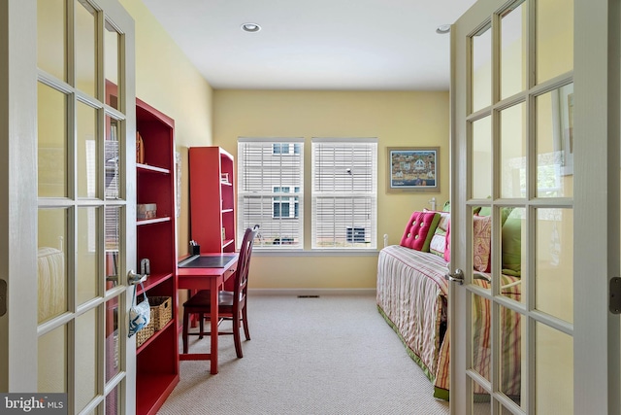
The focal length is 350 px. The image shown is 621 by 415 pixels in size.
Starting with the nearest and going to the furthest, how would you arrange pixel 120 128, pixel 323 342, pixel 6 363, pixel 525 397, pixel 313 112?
pixel 6 363 → pixel 525 397 → pixel 120 128 → pixel 323 342 → pixel 313 112

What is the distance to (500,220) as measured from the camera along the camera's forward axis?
1221 millimetres

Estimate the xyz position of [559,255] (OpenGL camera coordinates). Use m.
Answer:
(0.72, -0.14, -1.00)

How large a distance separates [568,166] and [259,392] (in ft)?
7.01

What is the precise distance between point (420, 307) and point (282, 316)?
1.70 m

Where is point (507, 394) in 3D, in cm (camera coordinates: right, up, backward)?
(67, -63, -117)

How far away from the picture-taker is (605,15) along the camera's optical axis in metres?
0.79

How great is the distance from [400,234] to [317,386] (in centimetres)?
279

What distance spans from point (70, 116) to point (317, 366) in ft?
7.54

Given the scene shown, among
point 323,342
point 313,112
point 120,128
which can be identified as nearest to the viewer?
point 120,128

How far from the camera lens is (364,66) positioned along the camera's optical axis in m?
3.83

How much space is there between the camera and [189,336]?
3.20 metres

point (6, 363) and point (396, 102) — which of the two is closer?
point (6, 363)

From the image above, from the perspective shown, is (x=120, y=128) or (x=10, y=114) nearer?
(x=10, y=114)

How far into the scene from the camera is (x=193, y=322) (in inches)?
138

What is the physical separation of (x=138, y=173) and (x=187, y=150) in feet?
4.40

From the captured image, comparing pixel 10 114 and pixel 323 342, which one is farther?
pixel 323 342

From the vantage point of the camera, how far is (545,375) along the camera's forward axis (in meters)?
1.03

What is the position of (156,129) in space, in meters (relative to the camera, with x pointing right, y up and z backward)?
(-1.05, 0.53, -2.37)

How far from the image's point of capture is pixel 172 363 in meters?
2.39

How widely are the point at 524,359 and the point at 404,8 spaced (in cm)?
258

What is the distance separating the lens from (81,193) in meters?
1.12

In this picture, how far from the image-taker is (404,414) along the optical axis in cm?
203
